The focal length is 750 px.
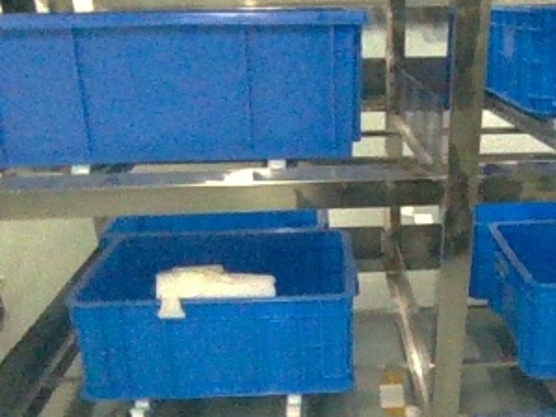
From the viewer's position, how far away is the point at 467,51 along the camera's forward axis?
2.666 ft

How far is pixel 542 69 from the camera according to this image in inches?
46.36

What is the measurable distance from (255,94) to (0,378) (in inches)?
25.57

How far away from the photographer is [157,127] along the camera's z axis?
93.1 centimetres

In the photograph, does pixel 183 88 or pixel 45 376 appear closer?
pixel 183 88

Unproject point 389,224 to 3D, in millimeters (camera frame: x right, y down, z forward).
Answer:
(262, 38, 1747)

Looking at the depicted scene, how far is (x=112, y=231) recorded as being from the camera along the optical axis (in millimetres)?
1509

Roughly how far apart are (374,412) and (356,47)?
848 millimetres

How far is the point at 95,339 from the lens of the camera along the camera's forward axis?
3.788 ft

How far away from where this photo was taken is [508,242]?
140.4 cm

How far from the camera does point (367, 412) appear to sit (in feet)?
4.879

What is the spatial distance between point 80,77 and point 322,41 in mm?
280

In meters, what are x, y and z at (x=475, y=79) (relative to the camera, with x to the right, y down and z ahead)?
(0.218, -0.144, 0.821)

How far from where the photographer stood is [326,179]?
87.9 cm

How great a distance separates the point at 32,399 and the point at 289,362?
0.427 m

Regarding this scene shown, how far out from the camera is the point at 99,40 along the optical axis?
2.934 ft

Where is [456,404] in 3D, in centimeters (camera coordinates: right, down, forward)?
(25.3, 28.0, 103.5)

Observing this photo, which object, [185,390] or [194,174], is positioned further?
[185,390]

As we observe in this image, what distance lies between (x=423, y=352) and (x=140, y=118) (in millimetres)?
710

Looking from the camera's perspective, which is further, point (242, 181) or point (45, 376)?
point (45, 376)

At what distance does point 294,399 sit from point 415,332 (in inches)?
13.52
